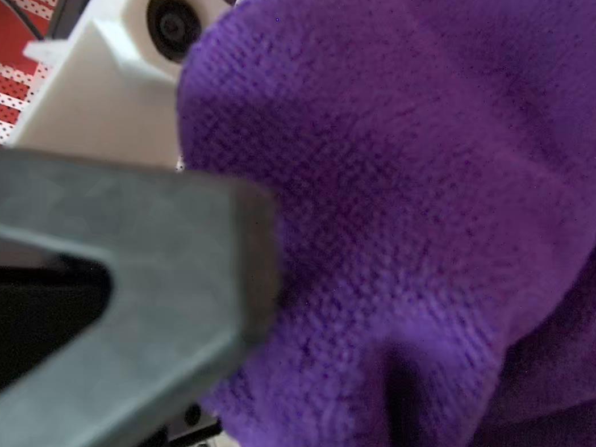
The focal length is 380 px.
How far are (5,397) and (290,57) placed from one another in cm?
5.6

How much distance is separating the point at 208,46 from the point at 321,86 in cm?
1.8

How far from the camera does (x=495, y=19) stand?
67 mm

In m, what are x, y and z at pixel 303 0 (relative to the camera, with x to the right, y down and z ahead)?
(0.001, -0.034, 0.060)

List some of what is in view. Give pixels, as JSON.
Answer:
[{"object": "cloth", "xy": [417, 148]}]

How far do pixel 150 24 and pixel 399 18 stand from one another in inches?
3.30

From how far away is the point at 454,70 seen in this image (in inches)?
2.60

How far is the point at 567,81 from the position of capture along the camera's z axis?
6.3 centimetres

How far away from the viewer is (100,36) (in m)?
0.117

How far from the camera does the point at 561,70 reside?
63mm

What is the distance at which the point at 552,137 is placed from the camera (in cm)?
6.4

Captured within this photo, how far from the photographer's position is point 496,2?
0.218 feet

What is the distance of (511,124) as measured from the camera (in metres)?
0.065

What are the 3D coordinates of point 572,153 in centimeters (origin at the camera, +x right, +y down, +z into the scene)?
(5.2, -1.2, 6.3)

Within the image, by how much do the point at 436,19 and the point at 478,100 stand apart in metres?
0.017
